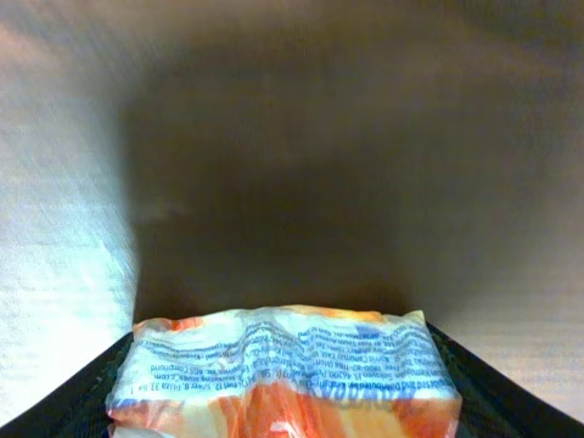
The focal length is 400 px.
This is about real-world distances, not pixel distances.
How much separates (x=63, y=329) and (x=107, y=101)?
0.182 feet

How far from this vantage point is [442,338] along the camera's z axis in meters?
0.085

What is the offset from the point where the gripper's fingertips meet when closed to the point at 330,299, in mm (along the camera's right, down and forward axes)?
(14, -15, -1)

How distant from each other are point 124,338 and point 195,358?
0.068 ft

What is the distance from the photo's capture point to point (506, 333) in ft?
0.331

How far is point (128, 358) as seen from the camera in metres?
0.075

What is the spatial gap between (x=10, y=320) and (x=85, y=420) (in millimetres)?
47

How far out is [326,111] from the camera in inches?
3.10

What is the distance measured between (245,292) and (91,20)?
0.063 meters

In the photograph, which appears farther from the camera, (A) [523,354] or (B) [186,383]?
(A) [523,354]

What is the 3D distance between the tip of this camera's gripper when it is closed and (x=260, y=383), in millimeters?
29

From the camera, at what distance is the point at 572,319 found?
10.1cm

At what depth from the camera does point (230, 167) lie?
0.081 metres

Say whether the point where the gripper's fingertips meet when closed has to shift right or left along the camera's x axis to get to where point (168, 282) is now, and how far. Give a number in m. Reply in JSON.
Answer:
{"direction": "left", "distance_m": 0.023}

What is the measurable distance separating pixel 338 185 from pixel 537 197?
1.73 inches

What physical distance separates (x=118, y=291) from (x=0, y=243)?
0.089 ft

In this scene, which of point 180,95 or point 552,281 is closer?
point 180,95

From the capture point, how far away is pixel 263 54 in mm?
74

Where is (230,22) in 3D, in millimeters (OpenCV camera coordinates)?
(-11, -36, 71)

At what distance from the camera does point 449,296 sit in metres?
0.096

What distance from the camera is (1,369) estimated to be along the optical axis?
0.309ft

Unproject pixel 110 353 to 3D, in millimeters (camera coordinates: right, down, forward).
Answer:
(-36, 26, 75)

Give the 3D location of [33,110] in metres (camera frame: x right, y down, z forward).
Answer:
(-0.050, -0.021, 0.074)

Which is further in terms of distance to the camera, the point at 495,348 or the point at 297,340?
the point at 495,348
